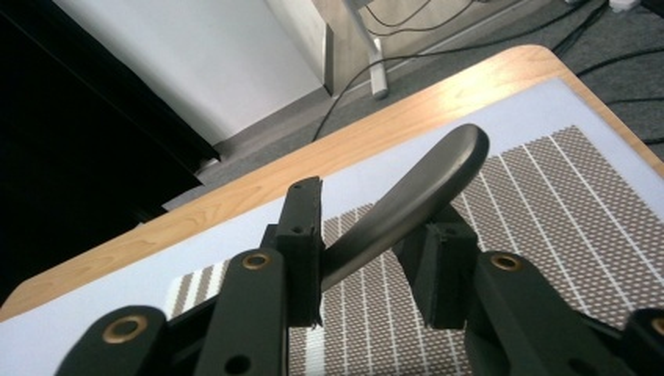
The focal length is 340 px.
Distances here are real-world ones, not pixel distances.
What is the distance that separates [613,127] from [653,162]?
26 millimetres

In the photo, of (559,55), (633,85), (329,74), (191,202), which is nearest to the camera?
(191,202)

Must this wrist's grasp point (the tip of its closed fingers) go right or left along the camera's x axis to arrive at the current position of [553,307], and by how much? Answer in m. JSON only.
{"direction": "right", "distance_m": 0.030}

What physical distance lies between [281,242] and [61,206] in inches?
63.46

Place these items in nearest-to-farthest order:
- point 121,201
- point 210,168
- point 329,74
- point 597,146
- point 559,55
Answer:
point 597,146 → point 559,55 → point 121,201 → point 329,74 → point 210,168

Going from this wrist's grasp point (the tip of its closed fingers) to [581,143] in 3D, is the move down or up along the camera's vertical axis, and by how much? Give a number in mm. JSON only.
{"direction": "up", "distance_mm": 31}

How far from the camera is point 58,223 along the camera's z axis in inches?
51.66

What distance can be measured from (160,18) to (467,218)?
1708 mm

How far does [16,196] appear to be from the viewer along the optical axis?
1.222m

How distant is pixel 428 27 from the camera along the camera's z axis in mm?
1627

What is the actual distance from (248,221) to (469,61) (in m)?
1.298

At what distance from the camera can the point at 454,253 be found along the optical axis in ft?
0.252

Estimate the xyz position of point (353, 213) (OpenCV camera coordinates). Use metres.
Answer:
(0.015, 0.016, 0.220)

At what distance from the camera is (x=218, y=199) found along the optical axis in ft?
1.219

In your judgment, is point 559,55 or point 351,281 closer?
point 351,281

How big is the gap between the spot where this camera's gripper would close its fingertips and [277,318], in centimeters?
6.0

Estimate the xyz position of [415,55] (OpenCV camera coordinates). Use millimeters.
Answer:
(385, -600, 1528)

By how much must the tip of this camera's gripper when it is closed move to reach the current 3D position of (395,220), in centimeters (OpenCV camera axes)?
(0.7, -0.1, -3.0)

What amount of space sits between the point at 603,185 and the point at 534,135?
45 millimetres

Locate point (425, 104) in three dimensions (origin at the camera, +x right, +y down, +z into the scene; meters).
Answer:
(0.079, -0.070, 0.282)

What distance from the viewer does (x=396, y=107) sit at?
0.984 feet

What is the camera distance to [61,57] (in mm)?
1095

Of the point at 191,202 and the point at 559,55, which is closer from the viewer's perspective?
the point at 191,202

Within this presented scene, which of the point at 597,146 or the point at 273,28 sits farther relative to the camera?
the point at 273,28

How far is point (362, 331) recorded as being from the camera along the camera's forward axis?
16.7 cm

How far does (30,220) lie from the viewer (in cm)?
123.5

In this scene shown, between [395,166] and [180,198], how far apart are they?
171.5 cm
